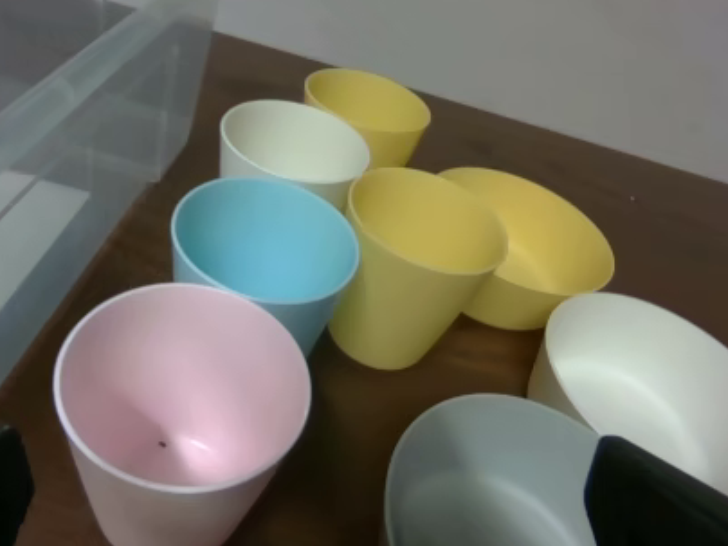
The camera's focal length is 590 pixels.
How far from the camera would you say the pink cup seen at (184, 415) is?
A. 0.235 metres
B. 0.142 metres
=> A
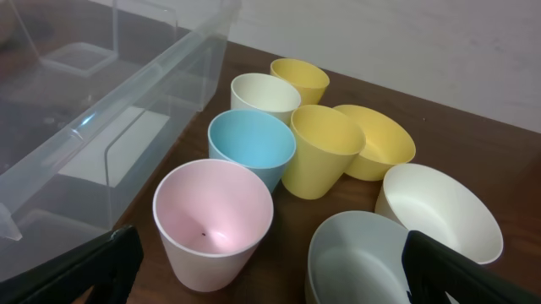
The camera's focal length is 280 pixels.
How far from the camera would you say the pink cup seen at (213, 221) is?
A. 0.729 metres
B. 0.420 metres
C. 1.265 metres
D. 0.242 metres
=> D
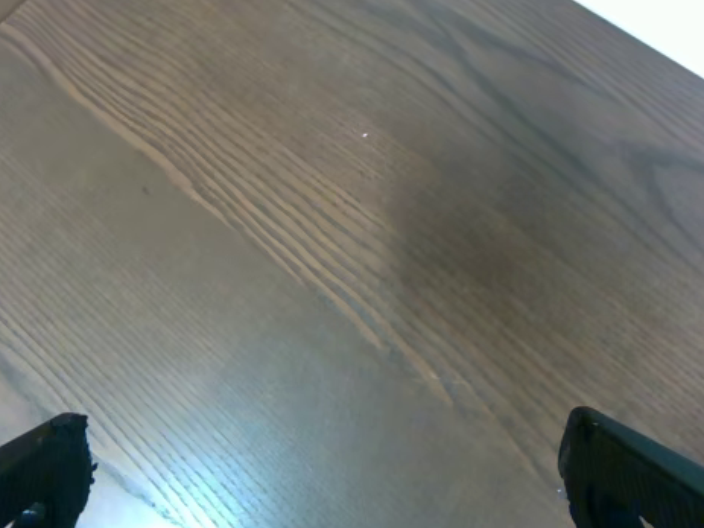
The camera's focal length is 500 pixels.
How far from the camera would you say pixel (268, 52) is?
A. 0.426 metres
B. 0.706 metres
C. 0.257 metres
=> A
